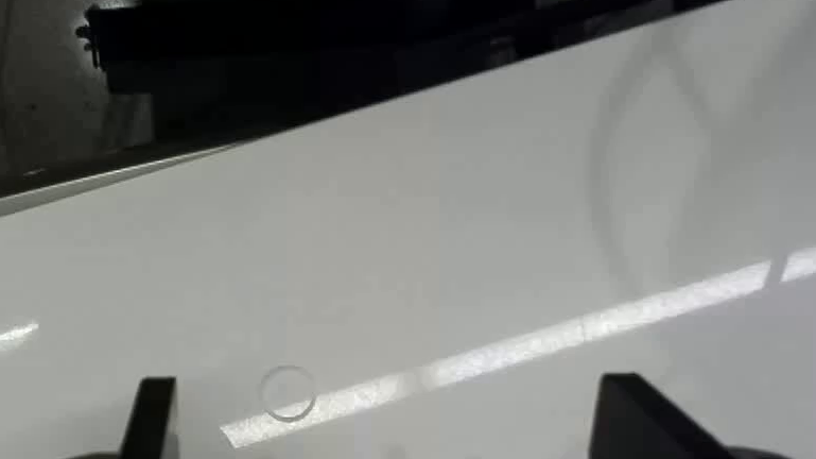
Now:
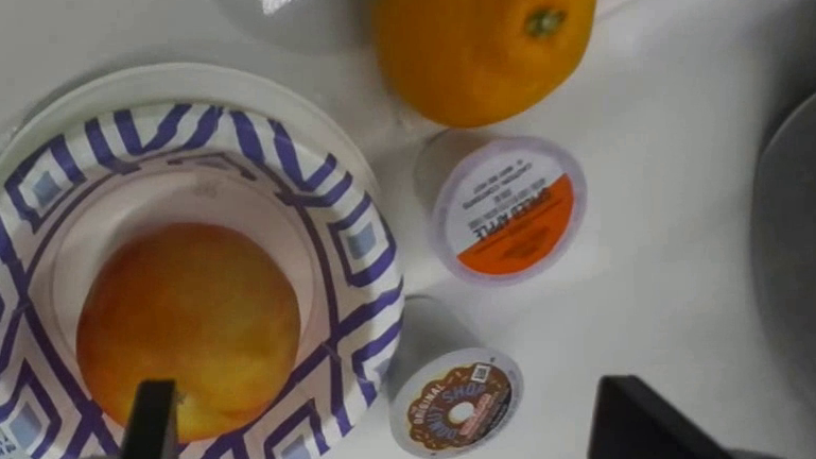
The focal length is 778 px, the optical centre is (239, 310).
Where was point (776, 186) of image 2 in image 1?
out of view
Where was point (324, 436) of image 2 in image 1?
out of view
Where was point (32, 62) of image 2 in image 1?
out of view
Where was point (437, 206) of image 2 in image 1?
out of view
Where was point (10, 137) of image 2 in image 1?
out of view
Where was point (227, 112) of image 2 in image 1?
out of view
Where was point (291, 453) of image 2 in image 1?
out of view
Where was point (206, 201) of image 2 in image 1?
out of view
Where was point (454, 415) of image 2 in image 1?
out of view
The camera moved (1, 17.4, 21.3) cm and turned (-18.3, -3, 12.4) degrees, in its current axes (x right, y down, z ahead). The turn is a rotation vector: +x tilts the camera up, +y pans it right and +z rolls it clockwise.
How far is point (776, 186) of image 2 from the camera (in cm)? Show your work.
Match in image 1: out of view, so can't triangulate
Estimated depth: about 29.3 cm
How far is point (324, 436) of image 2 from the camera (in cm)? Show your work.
Match in image 1: out of view, so can't triangulate
Estimated depth: about 29.3 cm
